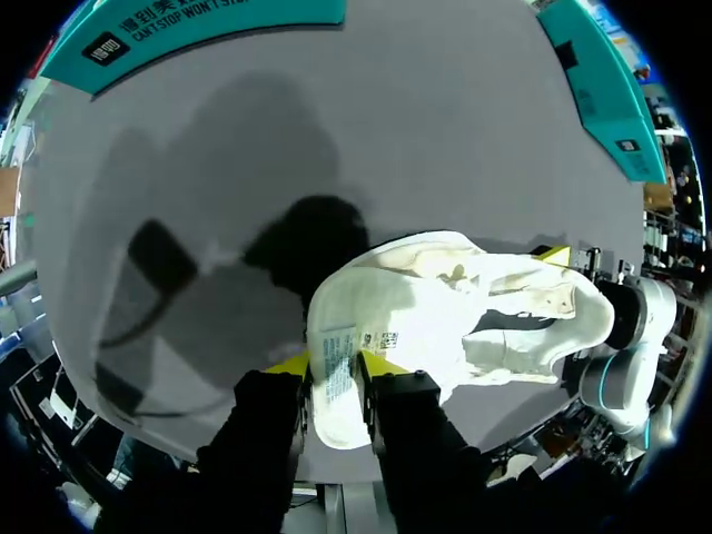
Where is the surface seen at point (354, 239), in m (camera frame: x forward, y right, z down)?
(0.189, 0.005, -0.021)

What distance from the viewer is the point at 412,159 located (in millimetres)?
180

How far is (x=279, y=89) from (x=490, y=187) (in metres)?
0.214

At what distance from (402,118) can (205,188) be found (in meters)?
0.180

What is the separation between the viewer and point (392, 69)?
0.159m

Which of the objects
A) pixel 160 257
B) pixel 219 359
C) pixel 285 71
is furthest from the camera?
pixel 219 359

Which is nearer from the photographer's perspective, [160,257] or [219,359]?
[160,257]

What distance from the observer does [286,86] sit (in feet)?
0.509

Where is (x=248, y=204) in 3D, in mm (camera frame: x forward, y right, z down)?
(175, -80, -50)

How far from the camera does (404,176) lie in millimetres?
182

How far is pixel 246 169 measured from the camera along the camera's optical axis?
0.169 meters

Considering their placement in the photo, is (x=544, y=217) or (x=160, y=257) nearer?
(x=160, y=257)

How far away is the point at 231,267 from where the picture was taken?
0.184 meters

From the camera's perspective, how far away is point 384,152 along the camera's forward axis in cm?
17.7

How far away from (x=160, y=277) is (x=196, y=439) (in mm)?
257

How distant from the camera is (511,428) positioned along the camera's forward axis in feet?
0.936

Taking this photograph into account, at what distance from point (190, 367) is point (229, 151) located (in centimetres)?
22.4

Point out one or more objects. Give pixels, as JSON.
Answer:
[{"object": "tongue", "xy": [336, 373]}]
